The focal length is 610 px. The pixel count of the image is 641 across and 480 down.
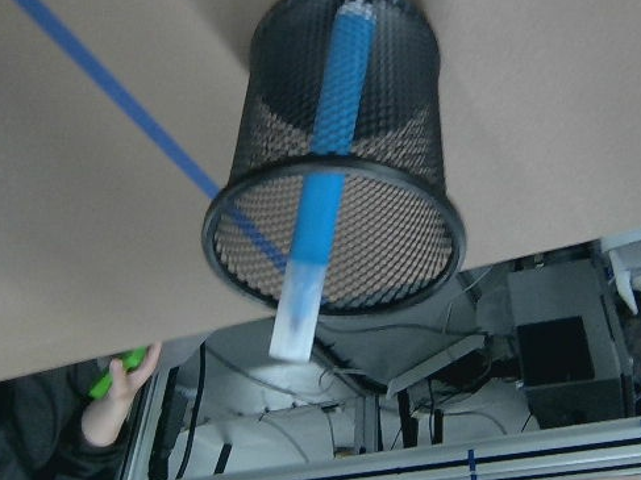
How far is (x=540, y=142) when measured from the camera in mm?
272

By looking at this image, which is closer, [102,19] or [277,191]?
[277,191]

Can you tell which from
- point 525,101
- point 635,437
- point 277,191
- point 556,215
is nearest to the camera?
point 277,191

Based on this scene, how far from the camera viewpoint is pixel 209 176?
290mm

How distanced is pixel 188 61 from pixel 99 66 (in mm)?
36

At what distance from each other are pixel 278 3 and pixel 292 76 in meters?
0.05

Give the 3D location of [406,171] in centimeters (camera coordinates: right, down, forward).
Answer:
(2.3, -1.8, 15.9)

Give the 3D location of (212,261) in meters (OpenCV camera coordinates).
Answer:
(-0.031, 0.006, 0.176)

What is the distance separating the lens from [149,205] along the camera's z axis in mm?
304

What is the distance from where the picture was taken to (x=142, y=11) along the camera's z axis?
229mm

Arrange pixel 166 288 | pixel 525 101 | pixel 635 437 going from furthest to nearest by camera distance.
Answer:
pixel 635 437
pixel 166 288
pixel 525 101

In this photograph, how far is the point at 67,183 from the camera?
294 mm

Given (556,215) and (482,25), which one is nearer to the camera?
(482,25)

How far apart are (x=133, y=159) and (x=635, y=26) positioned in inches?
8.69

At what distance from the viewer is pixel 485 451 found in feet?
2.40

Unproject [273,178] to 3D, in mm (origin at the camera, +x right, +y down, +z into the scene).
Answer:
(-13, -16, 161)

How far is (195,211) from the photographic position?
306 millimetres

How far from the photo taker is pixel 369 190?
19.7cm

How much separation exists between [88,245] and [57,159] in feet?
0.19

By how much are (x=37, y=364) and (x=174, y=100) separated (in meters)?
0.25

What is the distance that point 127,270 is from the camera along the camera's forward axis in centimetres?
34.2

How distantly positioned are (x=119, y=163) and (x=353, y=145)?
15.5 cm

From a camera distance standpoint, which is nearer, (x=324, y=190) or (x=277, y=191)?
(x=324, y=190)
